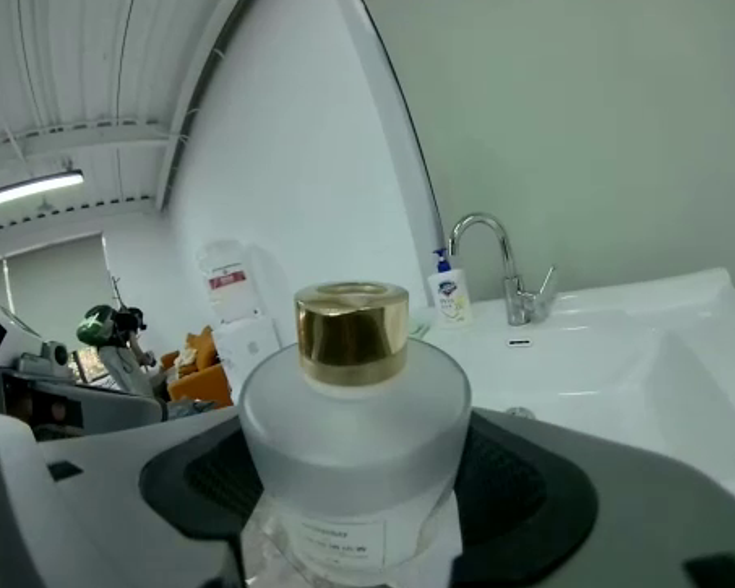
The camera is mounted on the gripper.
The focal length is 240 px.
estimated 3D distance, the spot at pixel 143,171 to the spot at pixel 252,181 (centimetres): 259.4
the spot at pixel 386,99 depth from viewpoint (centimetres): 68.2
point-to-point distance the spot at pixel 213,207–the spot at pixel 386,99 (centimetres): 158.5
the spot at pixel 578,351 to the spot at pixel 219,95 dist (centimetres): 225.4
depth to the spot at pixel 330,60 (centimetres): 68.2
